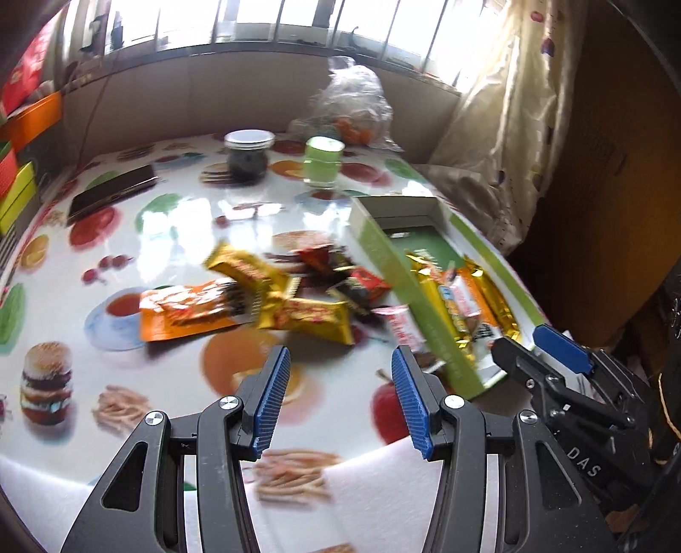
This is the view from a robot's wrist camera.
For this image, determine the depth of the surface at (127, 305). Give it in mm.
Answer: Approx. 181 mm
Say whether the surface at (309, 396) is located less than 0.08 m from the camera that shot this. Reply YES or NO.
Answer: NO
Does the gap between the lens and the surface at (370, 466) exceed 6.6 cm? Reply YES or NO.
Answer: YES
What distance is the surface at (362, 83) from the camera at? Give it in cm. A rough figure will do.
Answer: Approx. 40 cm
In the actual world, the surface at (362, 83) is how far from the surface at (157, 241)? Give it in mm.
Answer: Approx. 456 mm
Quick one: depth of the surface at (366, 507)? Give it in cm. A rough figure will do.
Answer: Approx. 12 cm
